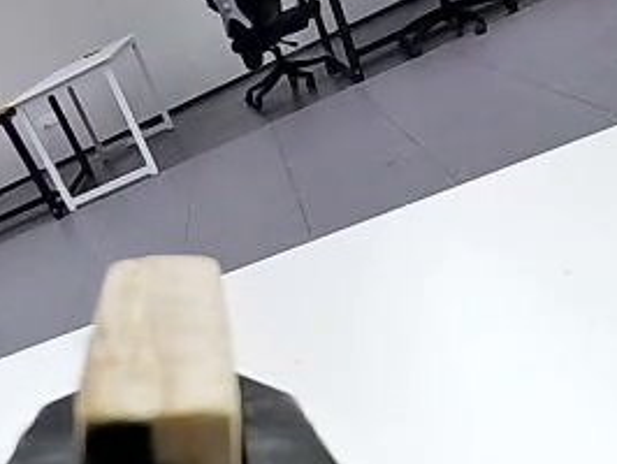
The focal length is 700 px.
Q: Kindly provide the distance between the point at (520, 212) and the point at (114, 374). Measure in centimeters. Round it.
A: ~35 centimeters
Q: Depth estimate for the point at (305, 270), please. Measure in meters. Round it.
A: ~0.42 meters
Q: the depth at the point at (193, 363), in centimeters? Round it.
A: ~7 centimeters
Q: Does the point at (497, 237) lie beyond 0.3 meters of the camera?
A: Yes
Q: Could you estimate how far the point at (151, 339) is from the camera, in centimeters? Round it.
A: ~7 centimeters
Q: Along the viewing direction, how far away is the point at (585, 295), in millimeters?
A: ~313 millimeters
